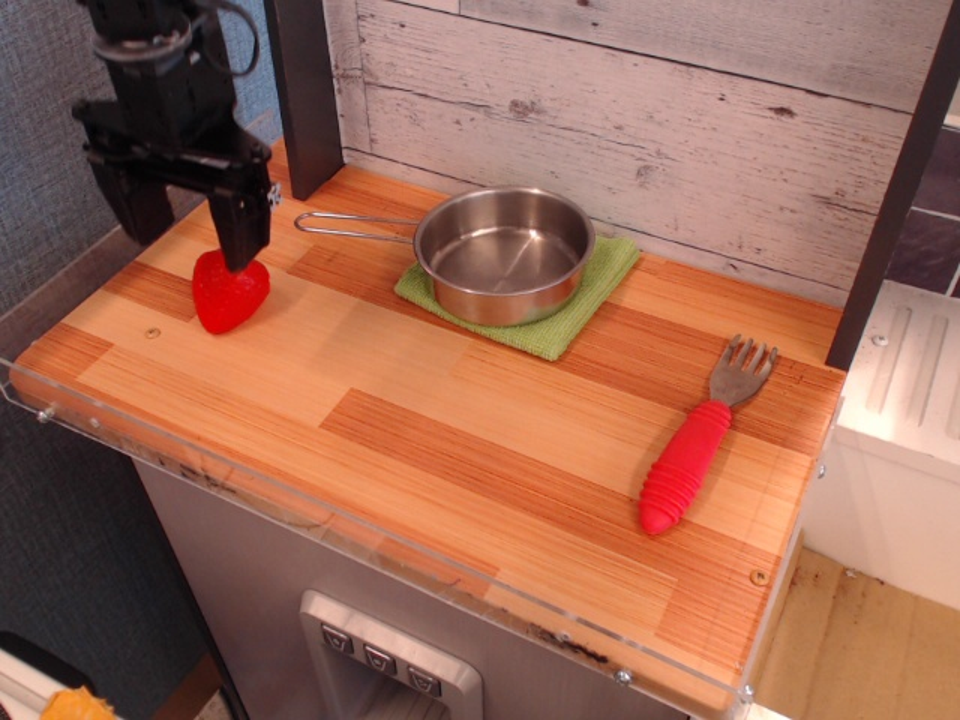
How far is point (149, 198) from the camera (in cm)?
44.6
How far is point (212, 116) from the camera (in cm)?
40.8
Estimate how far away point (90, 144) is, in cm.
43.0
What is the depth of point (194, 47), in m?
0.38
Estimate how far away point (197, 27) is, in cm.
38.2
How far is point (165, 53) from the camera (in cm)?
36.3
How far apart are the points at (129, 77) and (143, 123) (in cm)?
2.2
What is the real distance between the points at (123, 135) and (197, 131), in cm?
3.3
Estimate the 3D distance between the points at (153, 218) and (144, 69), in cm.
10.0
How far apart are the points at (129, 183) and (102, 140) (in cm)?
2.3
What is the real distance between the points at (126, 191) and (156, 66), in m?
0.08
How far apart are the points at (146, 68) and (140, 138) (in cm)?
4.0
